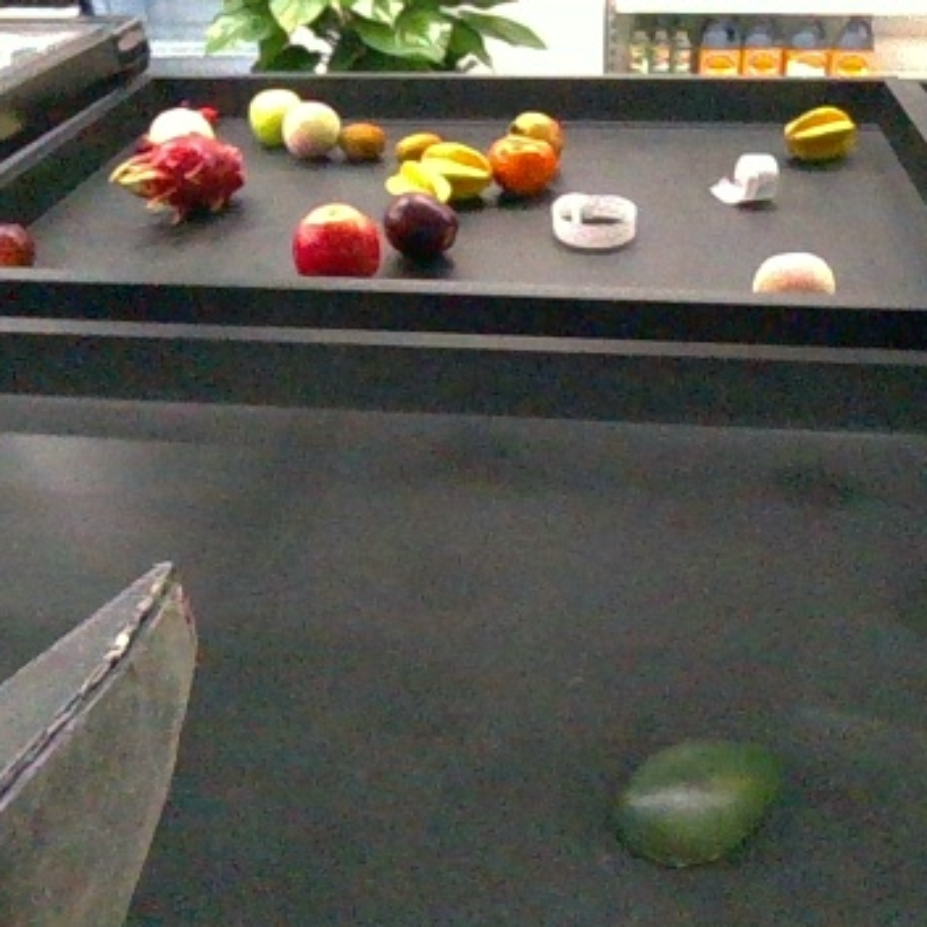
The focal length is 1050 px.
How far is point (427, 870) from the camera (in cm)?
54.2
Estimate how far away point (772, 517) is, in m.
0.780
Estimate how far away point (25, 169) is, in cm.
131.2
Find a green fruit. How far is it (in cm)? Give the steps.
Position in the image: (699, 796)
Endpoints: (614, 804), (775, 804)
Apparent span = 775 - 614 = 161 px
Physical span ≈ 8.4 cm
Distance = focal length × physical span / apparent span = 1050 × 8.4 / 161 = 54.8 cm
